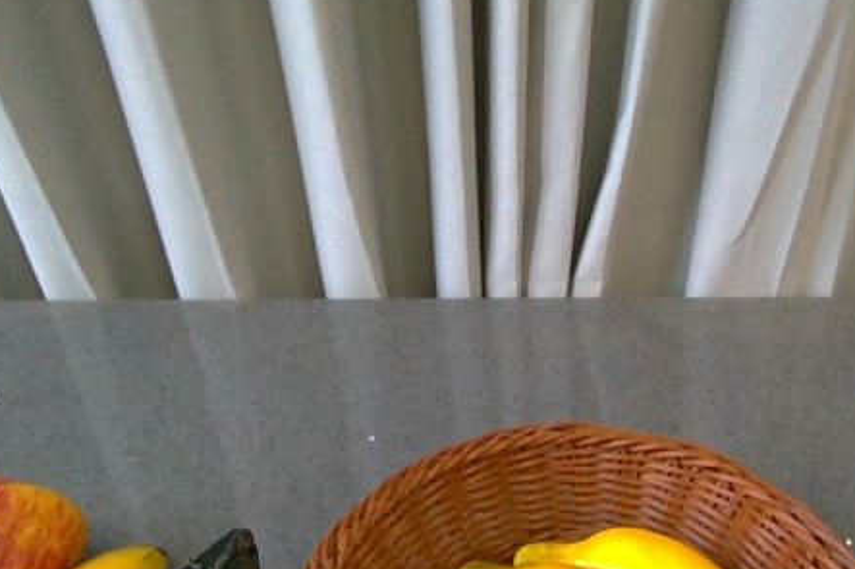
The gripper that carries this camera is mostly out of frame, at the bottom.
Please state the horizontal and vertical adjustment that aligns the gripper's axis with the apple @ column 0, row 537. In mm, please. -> Left 249 millimeters; down 171 millimeters.
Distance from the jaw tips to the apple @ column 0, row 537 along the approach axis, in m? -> Approx. 0.20 meters.
